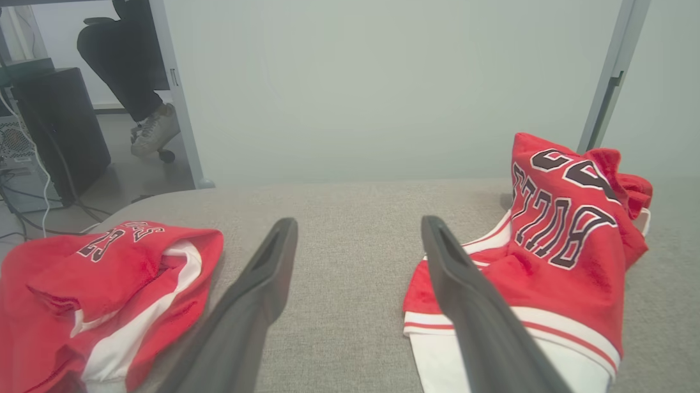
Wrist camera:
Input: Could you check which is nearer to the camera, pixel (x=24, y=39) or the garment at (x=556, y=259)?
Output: the garment at (x=556, y=259)
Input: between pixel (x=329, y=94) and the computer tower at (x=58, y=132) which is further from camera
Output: the computer tower at (x=58, y=132)
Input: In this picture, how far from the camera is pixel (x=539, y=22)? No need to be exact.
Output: 66 centimeters
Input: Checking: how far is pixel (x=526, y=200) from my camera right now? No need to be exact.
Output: 33 centimeters
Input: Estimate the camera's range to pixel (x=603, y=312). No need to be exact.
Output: 19 centimeters
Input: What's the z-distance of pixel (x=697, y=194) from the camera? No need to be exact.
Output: 42 centimeters
